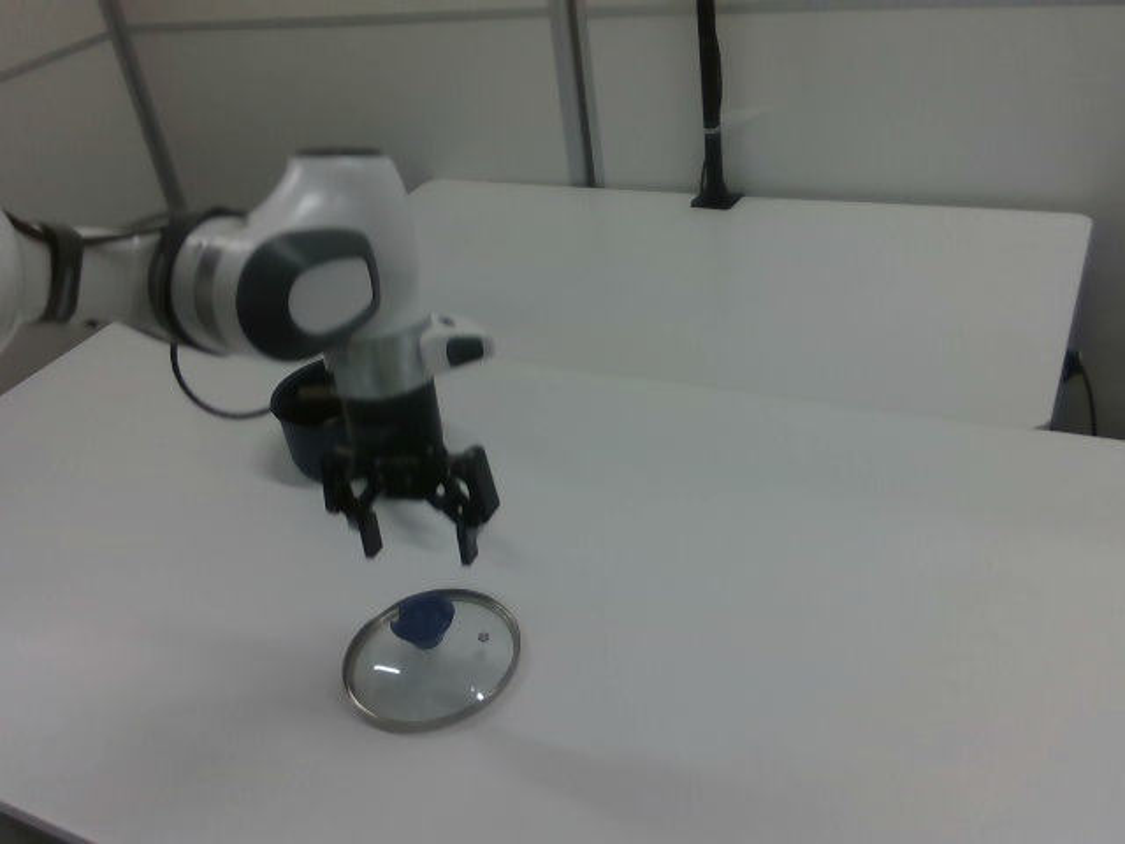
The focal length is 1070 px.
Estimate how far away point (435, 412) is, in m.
0.855
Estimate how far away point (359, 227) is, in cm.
75.2
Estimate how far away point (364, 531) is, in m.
0.914
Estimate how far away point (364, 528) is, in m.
0.914
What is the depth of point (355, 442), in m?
0.846
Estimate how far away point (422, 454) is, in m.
0.859
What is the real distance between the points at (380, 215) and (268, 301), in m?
0.115
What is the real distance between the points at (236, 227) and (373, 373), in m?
0.146
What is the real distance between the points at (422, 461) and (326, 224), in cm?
21.8
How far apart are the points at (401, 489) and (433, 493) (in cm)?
3.2
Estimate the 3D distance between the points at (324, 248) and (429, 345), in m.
0.129
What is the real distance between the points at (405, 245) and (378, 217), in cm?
3.2
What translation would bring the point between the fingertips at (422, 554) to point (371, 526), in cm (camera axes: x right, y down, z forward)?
-4.5, -2.4, 0.3
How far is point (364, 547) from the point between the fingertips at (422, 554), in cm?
5.1
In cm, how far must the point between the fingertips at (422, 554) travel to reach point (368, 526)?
5.3
